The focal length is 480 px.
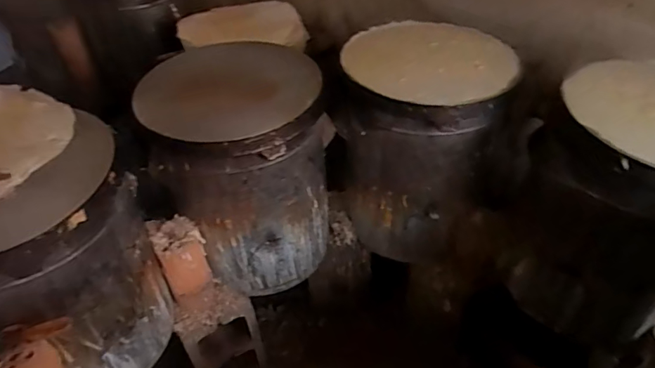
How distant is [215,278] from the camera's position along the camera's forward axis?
3.923 ft

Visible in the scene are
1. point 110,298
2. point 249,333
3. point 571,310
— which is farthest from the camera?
point 249,333

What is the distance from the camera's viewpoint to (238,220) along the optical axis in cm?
103.4

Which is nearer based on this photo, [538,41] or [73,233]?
[73,233]

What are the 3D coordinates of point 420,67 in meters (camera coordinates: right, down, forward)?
(0.198, -0.248, 1.016)

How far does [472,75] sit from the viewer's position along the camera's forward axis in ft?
3.247

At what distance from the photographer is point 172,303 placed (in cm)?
119.2

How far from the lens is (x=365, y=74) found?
1.026 m

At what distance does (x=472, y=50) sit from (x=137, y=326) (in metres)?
0.944

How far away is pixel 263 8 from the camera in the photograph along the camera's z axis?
1656 mm

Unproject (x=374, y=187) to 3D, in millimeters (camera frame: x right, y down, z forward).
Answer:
(114, 9, 1160)

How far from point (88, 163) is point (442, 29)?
2.787 ft

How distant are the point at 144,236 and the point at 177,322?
10.63 inches

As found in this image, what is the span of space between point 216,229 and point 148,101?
312 mm

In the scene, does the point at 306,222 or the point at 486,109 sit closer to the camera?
the point at 486,109

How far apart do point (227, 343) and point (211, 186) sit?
1.855 ft

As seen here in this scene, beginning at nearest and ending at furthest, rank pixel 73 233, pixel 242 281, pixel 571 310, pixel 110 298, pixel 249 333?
pixel 73 233, pixel 110 298, pixel 571 310, pixel 242 281, pixel 249 333

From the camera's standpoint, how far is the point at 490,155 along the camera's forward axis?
1.077 meters

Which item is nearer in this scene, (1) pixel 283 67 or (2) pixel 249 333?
(1) pixel 283 67

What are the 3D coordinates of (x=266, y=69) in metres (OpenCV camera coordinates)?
(-0.134, -0.251, 1.047)

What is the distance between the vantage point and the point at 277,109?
0.936 m

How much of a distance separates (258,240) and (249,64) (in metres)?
0.402

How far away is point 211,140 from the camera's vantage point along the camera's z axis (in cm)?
89.0
